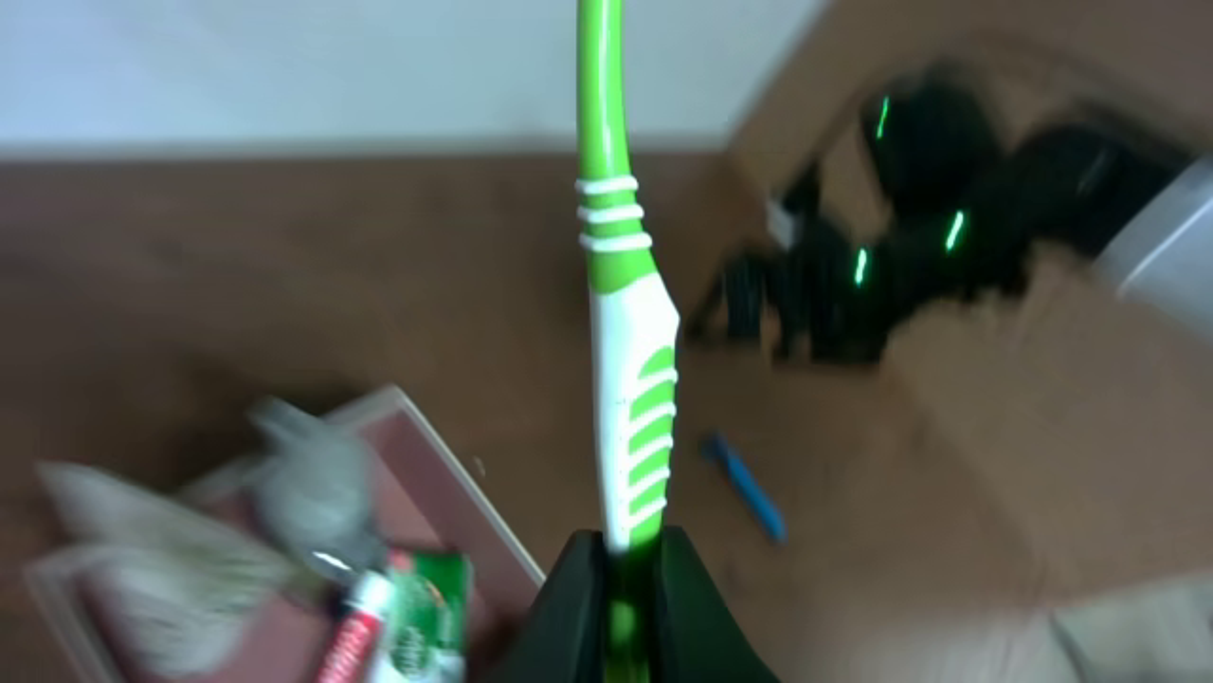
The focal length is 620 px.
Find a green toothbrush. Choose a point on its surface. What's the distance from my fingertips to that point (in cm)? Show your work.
Where the fingertips would meet: pixel (604, 561), depth ~ 9.5 cm
Green toothbrush: pixel (633, 312), depth ~ 8.1 cm
Forward = object depth - fingertip depth = 8.1 - 9.5 = -1.4 cm
Right of the fingertips ~ 0.4 cm
Down from the fingertips ~ -3.8 cm
Total distance = sqrt(forward**2 + right**2 + down**2) = sqrt((-1.4)**2 + 0.4**2 + (-3.8)**2) = 4.1 cm
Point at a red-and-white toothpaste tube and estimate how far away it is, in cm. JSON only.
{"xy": [372, 594], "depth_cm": 38.1}
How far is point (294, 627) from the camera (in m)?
0.377
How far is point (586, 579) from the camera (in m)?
0.076
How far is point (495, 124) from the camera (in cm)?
70.0
